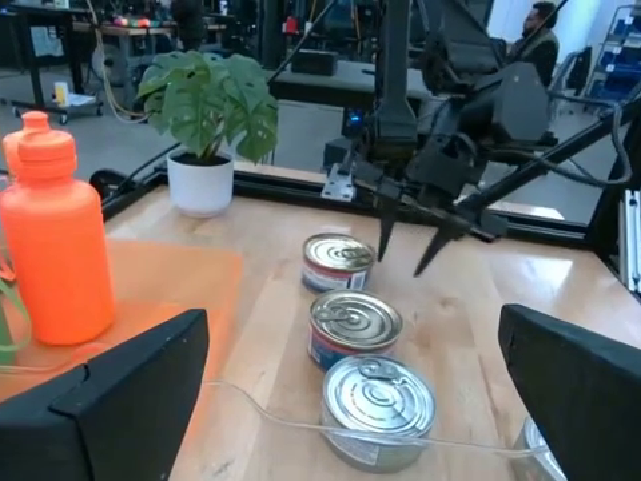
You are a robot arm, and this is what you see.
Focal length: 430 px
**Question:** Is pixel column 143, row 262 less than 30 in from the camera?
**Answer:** Yes

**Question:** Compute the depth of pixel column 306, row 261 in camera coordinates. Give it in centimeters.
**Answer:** Around 49 cm

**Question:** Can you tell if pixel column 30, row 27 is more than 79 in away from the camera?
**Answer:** Yes

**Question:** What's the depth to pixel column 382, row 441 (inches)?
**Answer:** Around 11 in

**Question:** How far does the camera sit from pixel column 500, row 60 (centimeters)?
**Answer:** Around 46 cm

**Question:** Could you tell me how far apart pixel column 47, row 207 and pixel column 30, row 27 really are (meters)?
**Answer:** Around 4.45 m

